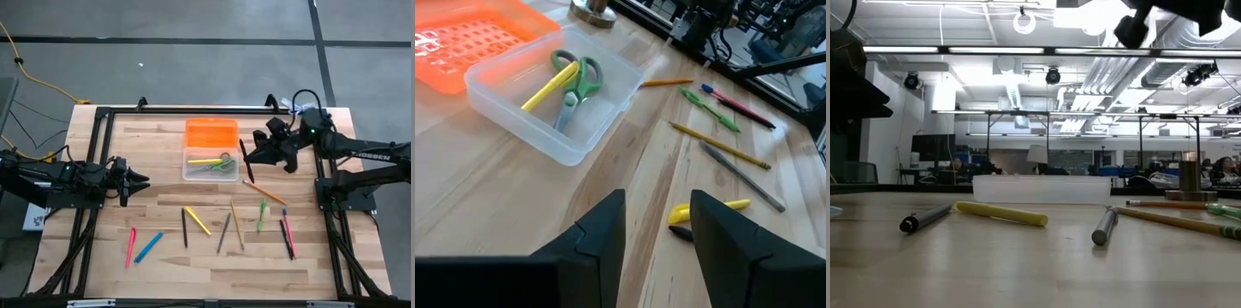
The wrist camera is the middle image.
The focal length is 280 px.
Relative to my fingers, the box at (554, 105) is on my left.
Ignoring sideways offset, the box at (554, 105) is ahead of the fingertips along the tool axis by 22.8 centimetres.
